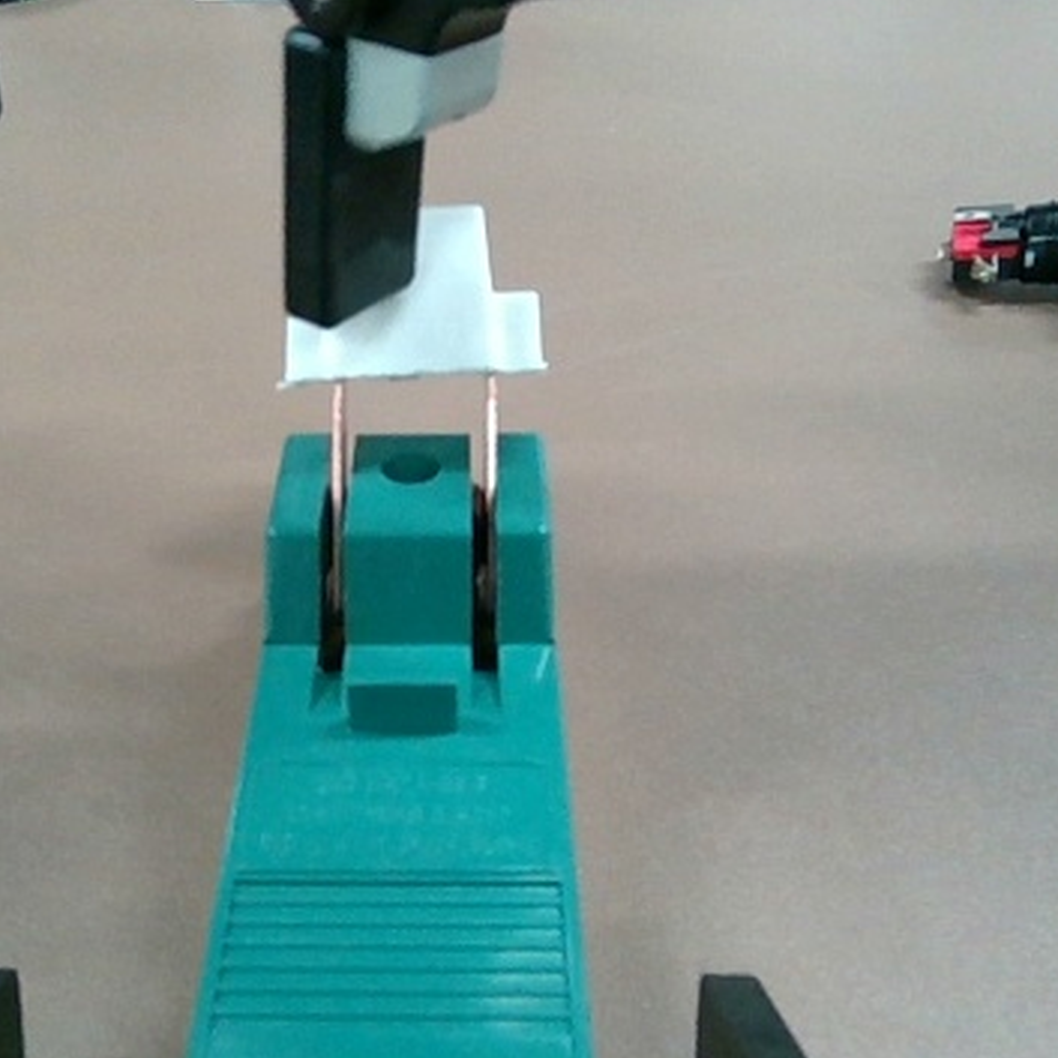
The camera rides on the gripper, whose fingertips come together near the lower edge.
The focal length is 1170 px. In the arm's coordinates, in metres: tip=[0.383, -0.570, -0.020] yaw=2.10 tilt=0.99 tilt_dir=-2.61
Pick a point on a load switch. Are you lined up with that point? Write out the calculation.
Load switch: pixel (400, 897)
Spot straight below the gripper: (362, 1045)
Error right in the image: about 0.007 m
Error up in the image: about -0.004 m
Image right, in the arm's axes = (cos(yaw), sin(yaw)) = (cos(2.10), sin(2.10)) = (-0.505, 0.863)
Image up, in the arm's axes = (-sin(yaw), cos(yaw)) = (-0.863, -0.505)
Move = error right * image right + error up * image up = 0.007 * (-0.505, 0.863) + (-0.004) * (-0.863, -0.505) = (0.000, 0.008) m
Goal = tip + move = (0.383, -0.570) + (0.000, 0.008) = (0.383, -0.562) m
Distance to move = sqrt(0.000^2 + 0.008^2) = 0.008 m
Lined up (within 0.02 m)? 0.008 < 0.02, so yes
